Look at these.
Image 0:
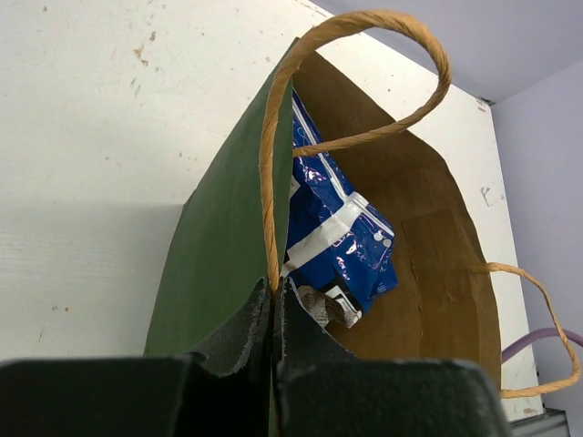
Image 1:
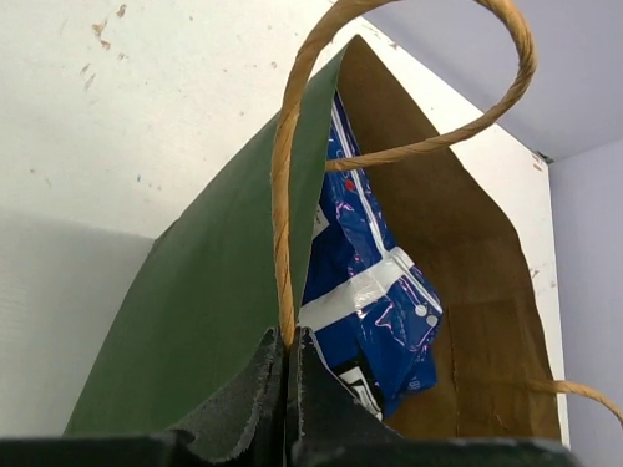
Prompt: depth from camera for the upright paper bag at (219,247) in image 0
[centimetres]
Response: Around 17.9 cm.

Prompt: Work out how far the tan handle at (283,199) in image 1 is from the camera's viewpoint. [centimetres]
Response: Depth: 14.0 cm.

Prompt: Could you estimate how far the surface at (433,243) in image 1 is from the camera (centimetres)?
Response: Close to 25.7 cm.

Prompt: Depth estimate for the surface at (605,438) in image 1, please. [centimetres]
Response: I'd estimate 76.0 cm.

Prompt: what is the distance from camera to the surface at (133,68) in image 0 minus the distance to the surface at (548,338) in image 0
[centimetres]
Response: Roughly -34.3 cm.

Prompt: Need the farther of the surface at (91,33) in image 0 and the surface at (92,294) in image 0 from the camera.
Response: The farther one is the surface at (91,33) in image 0.

